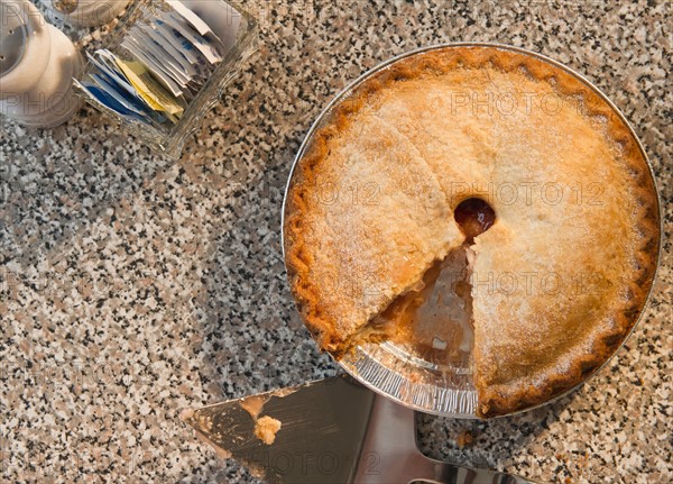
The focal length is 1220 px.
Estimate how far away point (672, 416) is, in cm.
83.6
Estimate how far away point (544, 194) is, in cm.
75.7
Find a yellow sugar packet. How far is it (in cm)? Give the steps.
Pixel: (150, 89)
Opposite edges: (116, 57), (178, 117)
Apparent size = √((178 - 116)² + (117 - 57)²) = 86 px
Actual size ≈ 5.8 cm
Distance = focal length · actual size / apparent size = 1220 · 5.8 / 86 = 82.3 cm
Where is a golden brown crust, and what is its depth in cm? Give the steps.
Pixel: (486, 347)
Opposite edges: (314, 142), (644, 303)
Apparent size = √((644 - 314)² + (303 - 142)²) = 367 px
Actual size ≈ 23.4 cm
Distance = focal length · actual size / apparent size = 1220 · 23.4 / 367 = 77.8 cm
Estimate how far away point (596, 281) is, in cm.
76.2
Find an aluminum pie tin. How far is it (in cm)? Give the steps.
Pixel: (403, 363)
Opposite edges: (420, 410), (477, 43)
Apparent size = √((477 - 420)² + (410 - 43)²) = 371 px
Actual size ≈ 24.4 cm
Distance = focal length · actual size / apparent size = 1220 · 24.4 / 371 = 80.2 cm
